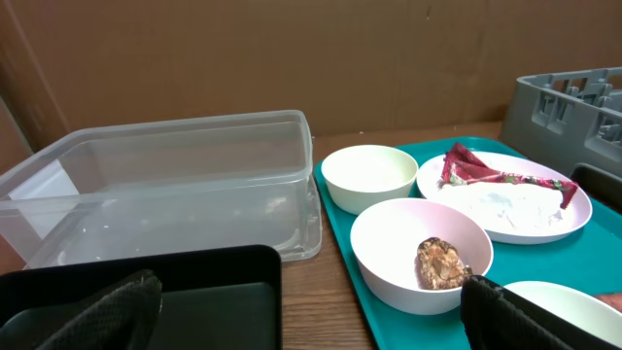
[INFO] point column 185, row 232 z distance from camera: 30.7 cm
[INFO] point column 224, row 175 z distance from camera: 47.7 cm
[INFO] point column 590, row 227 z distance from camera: 34.1 cm
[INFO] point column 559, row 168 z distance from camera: 43.9 cm
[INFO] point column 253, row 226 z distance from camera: 30.8 cm
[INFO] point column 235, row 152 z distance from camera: 45.6 cm
